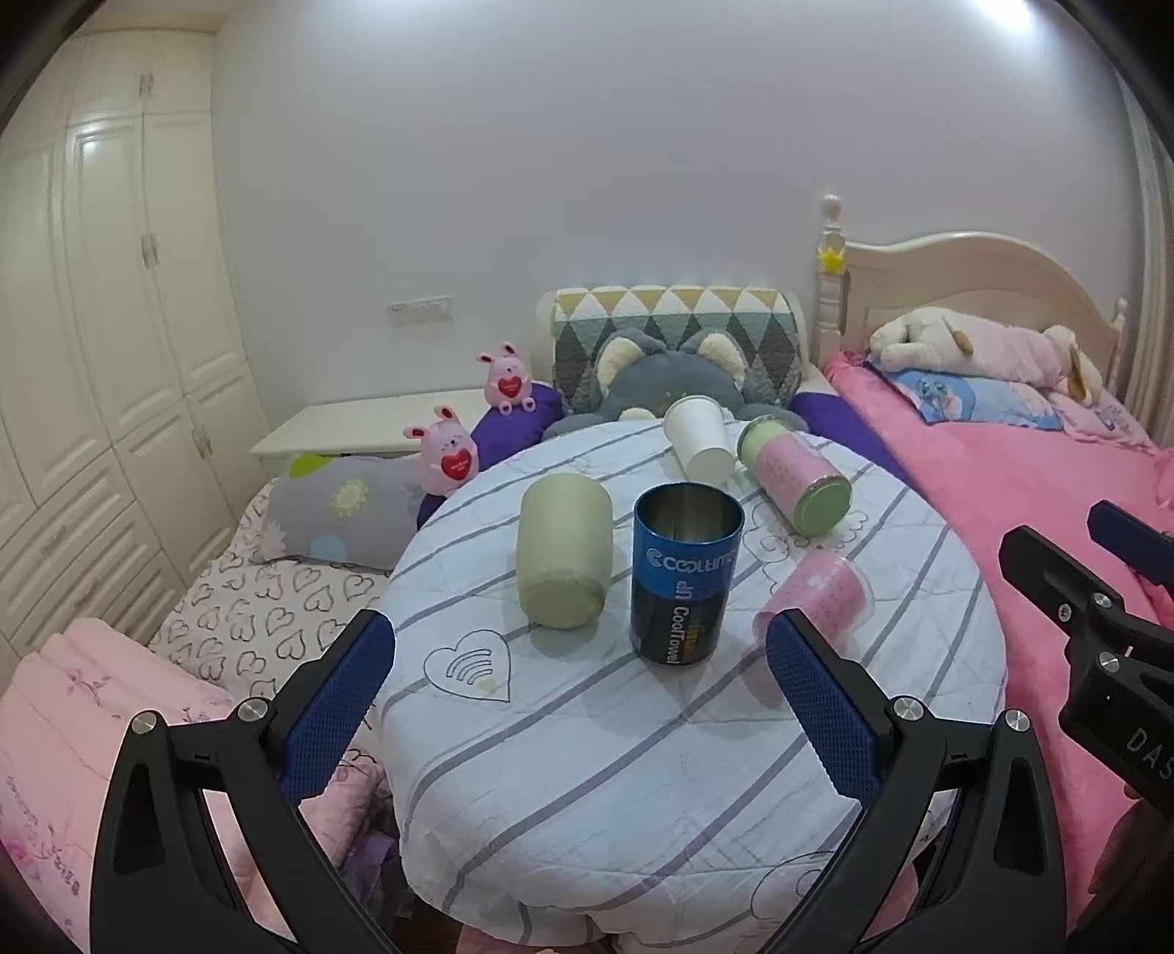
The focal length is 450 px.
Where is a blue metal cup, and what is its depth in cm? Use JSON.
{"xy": [687, 577], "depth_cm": 23.9}
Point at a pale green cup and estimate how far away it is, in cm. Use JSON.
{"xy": [563, 560], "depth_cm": 30.1}
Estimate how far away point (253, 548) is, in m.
1.10
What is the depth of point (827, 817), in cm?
16.8
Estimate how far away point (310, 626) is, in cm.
86.2
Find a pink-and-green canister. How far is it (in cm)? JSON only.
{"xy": [797, 479], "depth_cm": 36.4}
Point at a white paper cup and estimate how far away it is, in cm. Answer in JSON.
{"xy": [698, 437], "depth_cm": 45.1}
